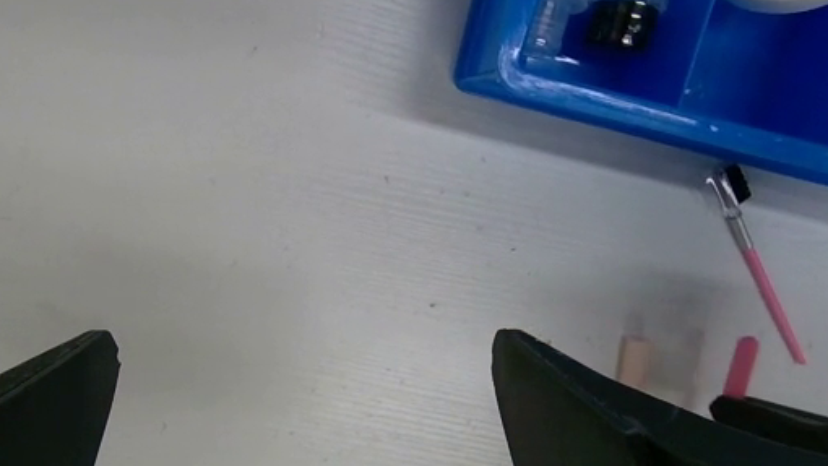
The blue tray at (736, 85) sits 306 millimetres from the gripper's fingertips.
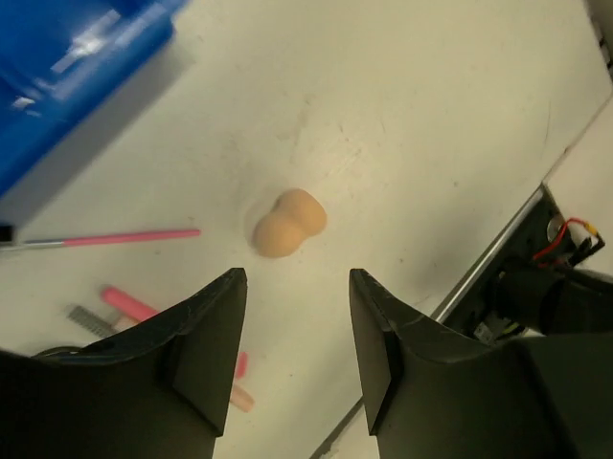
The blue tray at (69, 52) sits 190 millimetres from the gripper's fingertips.
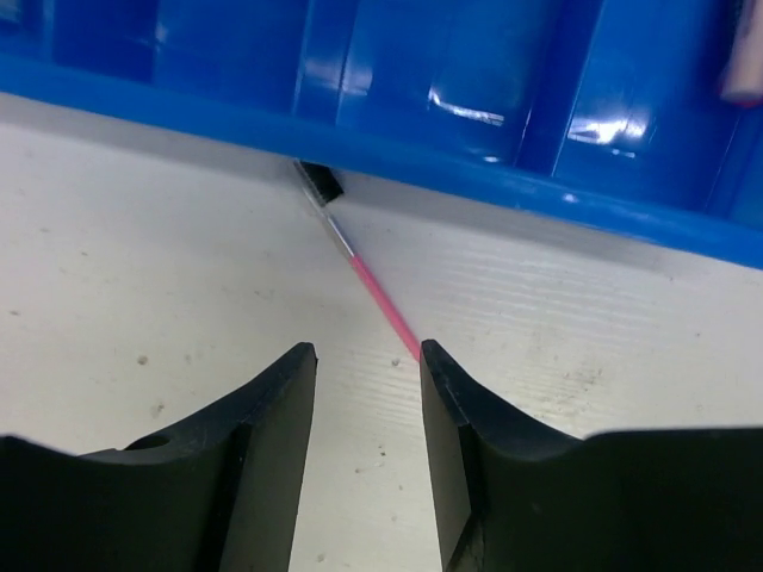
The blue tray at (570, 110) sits 99 millimetres from the gripper's fingertips.
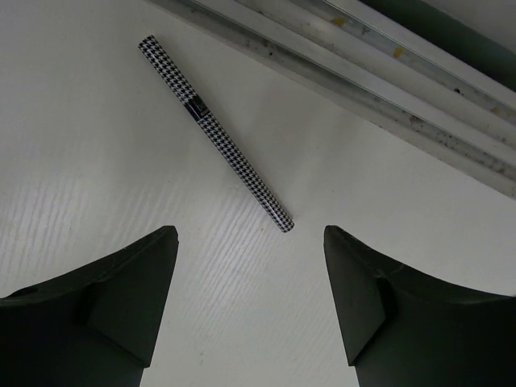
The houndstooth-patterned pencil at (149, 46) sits 102 millimetres from the gripper's fingertips.
